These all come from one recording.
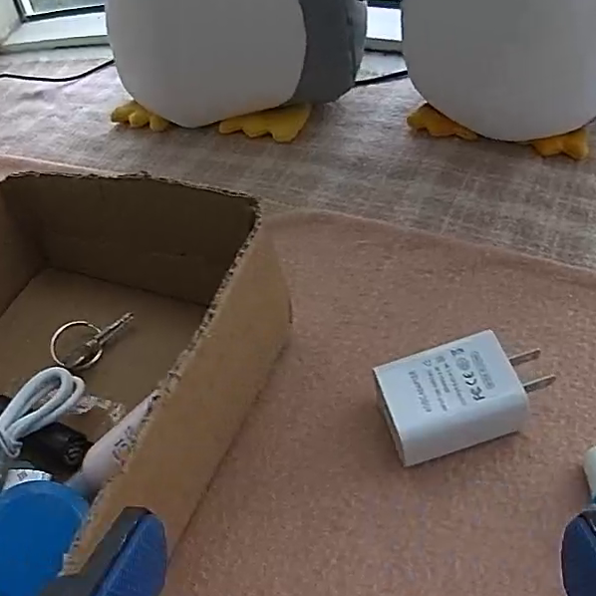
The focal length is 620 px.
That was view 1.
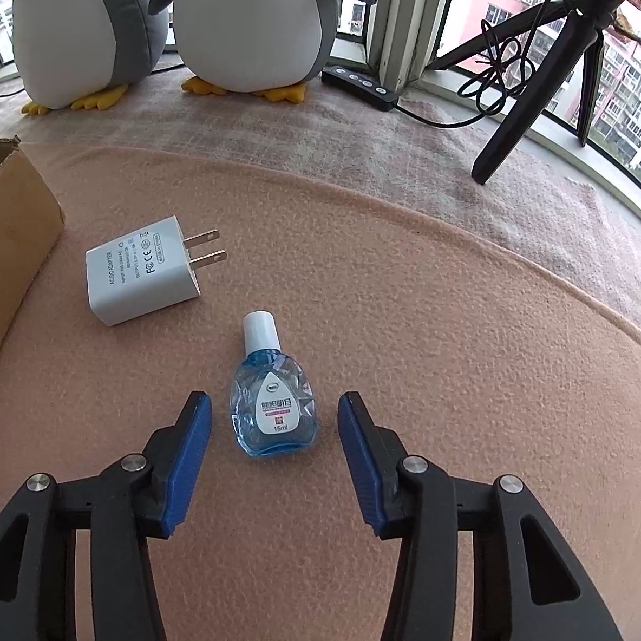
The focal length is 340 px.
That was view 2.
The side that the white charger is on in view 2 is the left.
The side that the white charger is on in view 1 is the right.
